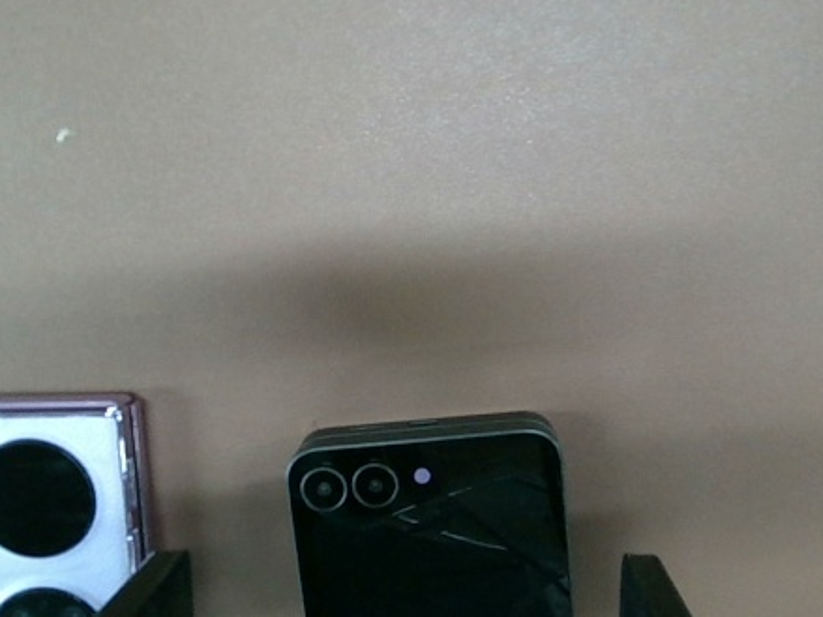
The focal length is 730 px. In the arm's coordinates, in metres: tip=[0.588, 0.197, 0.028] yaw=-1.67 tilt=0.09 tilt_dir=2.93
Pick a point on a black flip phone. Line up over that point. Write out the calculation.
Black flip phone: at (432, 574)
Where the gripper would land: (414, 520)
Gap right in the picture ≈ 0.004 m
Gap up in the picture ≈ -0.016 m
Picture right, in the arm's axes = (cos(yaw), sin(yaw)) = (cos(-1.67), sin(-1.67)) = (-0.099, -0.995)
Picture up, in the arm's axes = (-sin(yaw), cos(yaw)) = (0.995, -0.099)
Move = gap right · picture right + gap up · picture up = 0.004 · (-0.099, -0.995) + (-0.016) · (0.995, -0.099) = (-0.016, -0.002) m
New position = tip + move = (0.588, 0.197) + (-0.016, -0.002) = (0.572, 0.195) m
Length of the move = √((-0.016)² + (-0.002)²) = 0.016 m
Lined up before the move (within 0.02 m)? 0.016 < 0.02, so yes
